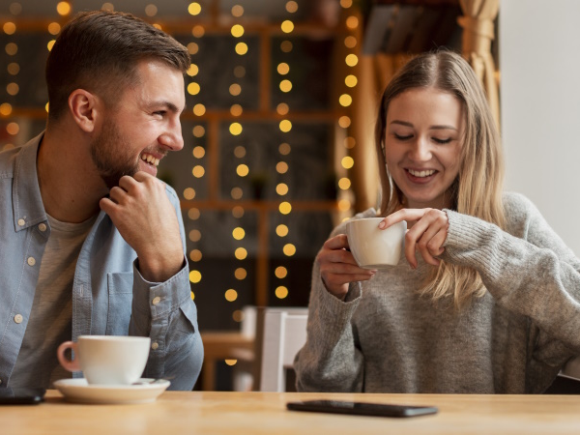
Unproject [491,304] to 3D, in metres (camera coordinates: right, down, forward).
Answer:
(0.37, 0.16, 1.43)

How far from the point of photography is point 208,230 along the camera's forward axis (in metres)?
4.99

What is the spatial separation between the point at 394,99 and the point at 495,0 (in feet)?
2.19

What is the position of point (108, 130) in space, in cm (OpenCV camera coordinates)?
(-34, -17, 147)

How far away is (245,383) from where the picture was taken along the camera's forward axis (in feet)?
13.5

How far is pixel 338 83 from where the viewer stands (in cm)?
504

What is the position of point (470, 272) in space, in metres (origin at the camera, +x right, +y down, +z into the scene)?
(0.33, 0.10, 1.43)

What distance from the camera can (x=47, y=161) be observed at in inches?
58.5

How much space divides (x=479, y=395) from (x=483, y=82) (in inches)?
47.9

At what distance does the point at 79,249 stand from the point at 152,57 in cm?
39

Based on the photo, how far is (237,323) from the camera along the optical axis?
16.3ft

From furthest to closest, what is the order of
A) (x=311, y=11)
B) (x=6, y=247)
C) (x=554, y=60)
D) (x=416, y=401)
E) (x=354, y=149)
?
(x=311, y=11), (x=354, y=149), (x=554, y=60), (x=6, y=247), (x=416, y=401)

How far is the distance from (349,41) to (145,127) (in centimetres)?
370

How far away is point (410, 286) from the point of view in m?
1.51

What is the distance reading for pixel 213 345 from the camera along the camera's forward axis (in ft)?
12.0

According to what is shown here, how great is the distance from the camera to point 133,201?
4.40 feet

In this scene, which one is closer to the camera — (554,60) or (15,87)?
(554,60)

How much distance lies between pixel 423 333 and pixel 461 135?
15.3 inches

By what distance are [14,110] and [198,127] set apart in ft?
3.94

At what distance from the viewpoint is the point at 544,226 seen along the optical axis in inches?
57.5

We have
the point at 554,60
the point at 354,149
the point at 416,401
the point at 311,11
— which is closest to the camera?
the point at 416,401

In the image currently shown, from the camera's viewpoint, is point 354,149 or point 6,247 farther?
point 354,149

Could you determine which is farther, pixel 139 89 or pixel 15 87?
pixel 15 87
